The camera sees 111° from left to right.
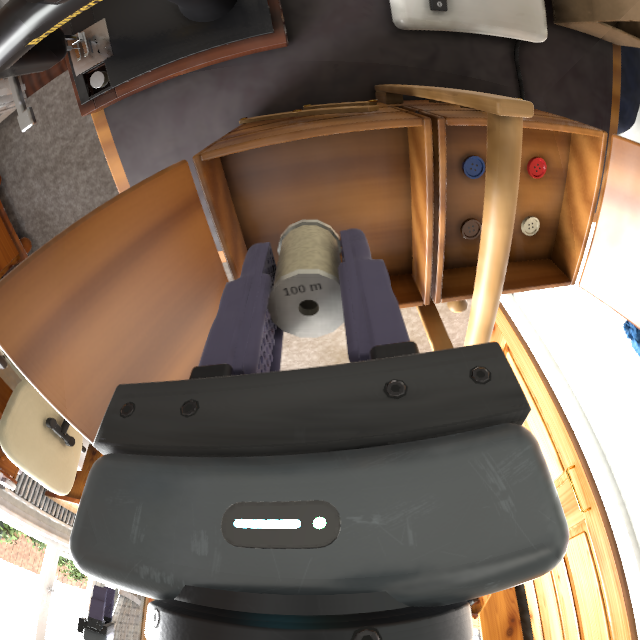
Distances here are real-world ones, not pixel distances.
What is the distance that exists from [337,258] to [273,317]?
0.037m

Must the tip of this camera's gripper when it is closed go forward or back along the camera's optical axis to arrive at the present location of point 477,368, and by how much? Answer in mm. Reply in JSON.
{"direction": "back", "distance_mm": 90}

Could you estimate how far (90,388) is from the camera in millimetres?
154

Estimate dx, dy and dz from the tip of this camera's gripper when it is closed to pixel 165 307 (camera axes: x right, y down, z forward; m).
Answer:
(-0.097, 0.019, 0.051)

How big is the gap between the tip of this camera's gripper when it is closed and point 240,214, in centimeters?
15.1

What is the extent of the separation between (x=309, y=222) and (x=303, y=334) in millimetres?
53

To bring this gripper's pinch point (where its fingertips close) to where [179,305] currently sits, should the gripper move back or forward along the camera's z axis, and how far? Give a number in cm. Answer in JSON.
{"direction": "forward", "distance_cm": 6.2}

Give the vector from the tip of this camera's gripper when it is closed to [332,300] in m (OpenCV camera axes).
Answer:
(0.009, 0.020, -0.030)

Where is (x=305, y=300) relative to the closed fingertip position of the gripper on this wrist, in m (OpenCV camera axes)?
(-0.001, 0.019, -0.025)

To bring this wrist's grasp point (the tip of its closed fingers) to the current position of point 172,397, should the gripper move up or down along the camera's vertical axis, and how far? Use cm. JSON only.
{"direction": "down", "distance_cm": 4.4}

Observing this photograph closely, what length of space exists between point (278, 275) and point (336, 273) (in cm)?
2.2

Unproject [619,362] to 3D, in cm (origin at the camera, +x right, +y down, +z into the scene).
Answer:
(77.2, 11.0, 59.7)

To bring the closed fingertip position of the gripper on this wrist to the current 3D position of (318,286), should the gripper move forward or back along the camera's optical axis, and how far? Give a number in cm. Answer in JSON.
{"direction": "back", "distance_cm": 3.4}

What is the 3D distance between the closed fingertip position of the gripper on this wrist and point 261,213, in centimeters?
14.4

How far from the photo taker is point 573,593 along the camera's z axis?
58.3 cm

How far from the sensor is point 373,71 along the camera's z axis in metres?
0.288

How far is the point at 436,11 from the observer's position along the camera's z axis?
0.702 ft

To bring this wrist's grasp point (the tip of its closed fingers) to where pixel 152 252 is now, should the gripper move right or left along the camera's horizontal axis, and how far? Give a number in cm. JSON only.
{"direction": "left", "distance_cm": 9.9}

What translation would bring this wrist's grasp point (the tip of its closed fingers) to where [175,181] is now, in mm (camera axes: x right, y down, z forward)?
(-89, -63, 37)

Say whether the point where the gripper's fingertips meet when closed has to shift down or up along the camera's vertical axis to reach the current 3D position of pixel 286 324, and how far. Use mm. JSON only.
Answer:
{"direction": "down", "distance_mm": 29}
